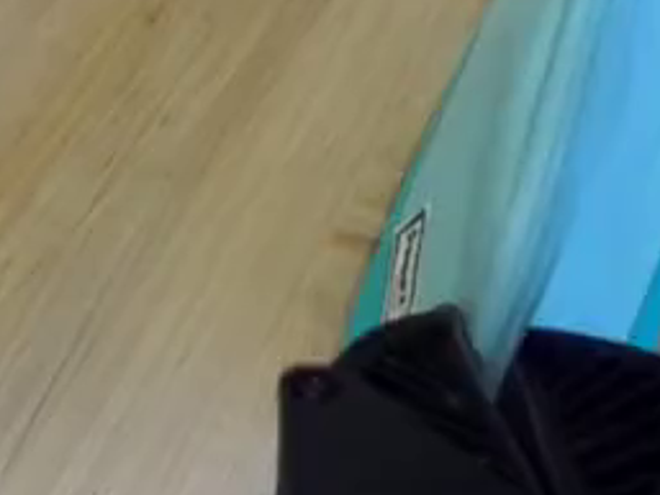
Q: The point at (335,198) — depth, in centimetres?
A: ~30.4cm.
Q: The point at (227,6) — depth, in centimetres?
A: ~34.4cm.
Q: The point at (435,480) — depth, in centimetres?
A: ~11.8cm.
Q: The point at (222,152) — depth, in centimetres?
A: ~31.1cm.
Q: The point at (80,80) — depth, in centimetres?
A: ~32.4cm.
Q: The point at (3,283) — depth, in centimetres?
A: ~28.3cm.
